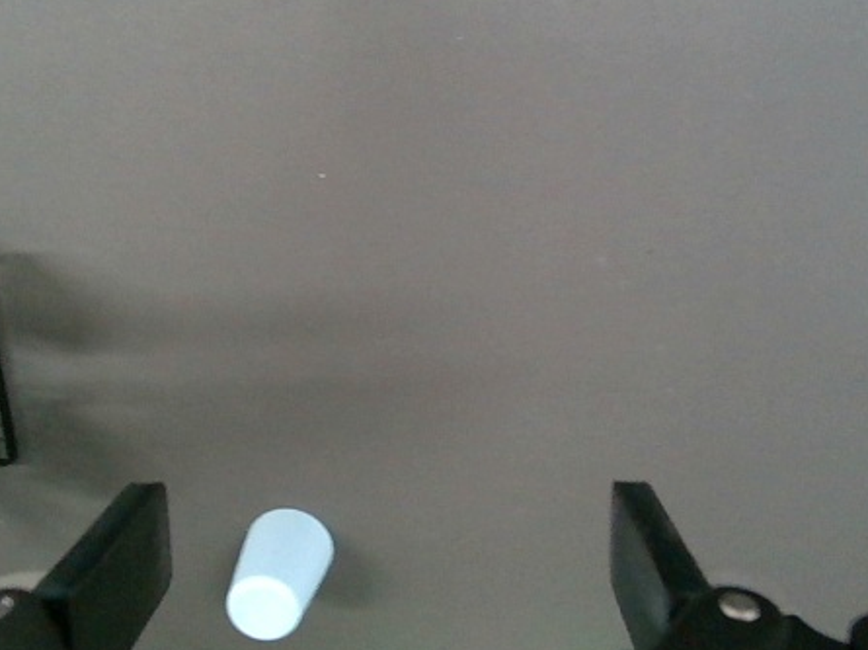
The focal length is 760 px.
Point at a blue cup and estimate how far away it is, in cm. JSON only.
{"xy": [277, 572], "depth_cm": 58.2}
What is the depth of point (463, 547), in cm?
64.9
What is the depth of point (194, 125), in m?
0.58
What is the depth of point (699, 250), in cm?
58.1
